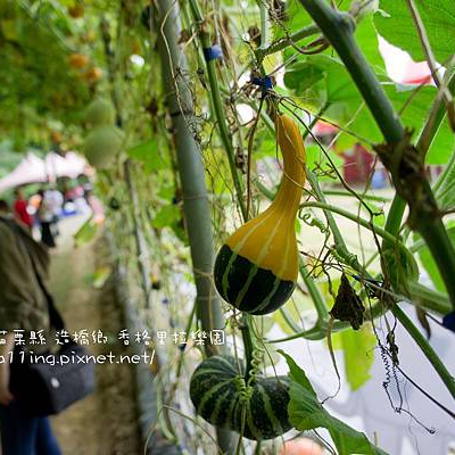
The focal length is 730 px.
depth from camera for the point at column 449, row 21
[1] 31.4 centimetres
[2] 57.9 centimetres
2
The hanging gourd located at column 266, row 238 is further than the point at column 330, row 26 by how much?
[1] 14.2 centimetres
[2] 5.1 centimetres
[3] 8.5 centimetres
1
More than 30 centimetres between the camera and the point at column 420, row 221?
[1] No
[2] Yes
2
Judge whether the point at column 436, row 231 lies more than 20 centimetres away from the camera.
[1] No
[2] Yes
2
